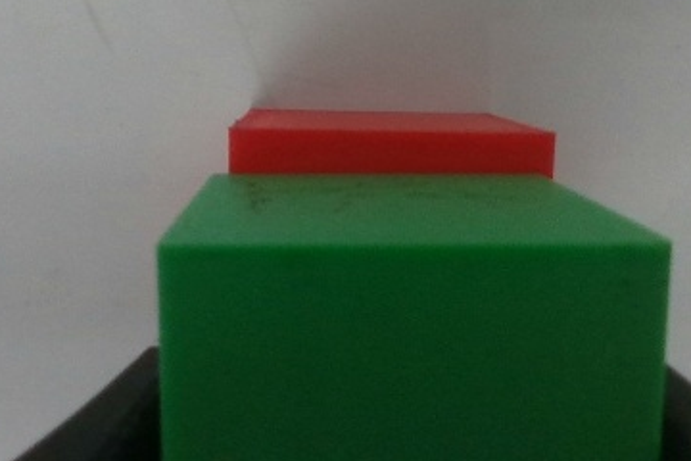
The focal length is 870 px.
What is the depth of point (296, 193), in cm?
12.6
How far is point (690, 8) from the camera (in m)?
0.180
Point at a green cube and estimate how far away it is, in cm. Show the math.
Pixel: (413, 317)
Edge pixels: (162, 356), (663, 356)
Apparent size = 663 - 162 = 501 px
Actual size ~ 5.3 cm
Distance = focal length * actual size / apparent size = 870 * 5.3 / 501 = 9.2 cm
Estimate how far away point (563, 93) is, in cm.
18.0
